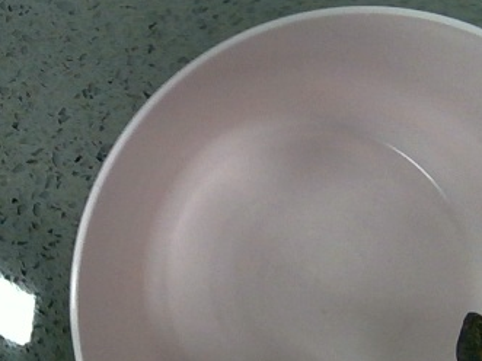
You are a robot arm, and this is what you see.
Operator: What's the remaining forward stroke to the plate seen at column 354, row 178? Answer in a sentence.
Robot: Counting only the direction the gripper points, the plate seen at column 354, row 178 is ahead of the jaw tips by 0.064 m.
Operator: Identify whether the plate seen at column 354, row 178 is left or right of the gripper in the image. Answer in a sentence.
Robot: The side of the gripper that the plate seen at column 354, row 178 is on is the right.
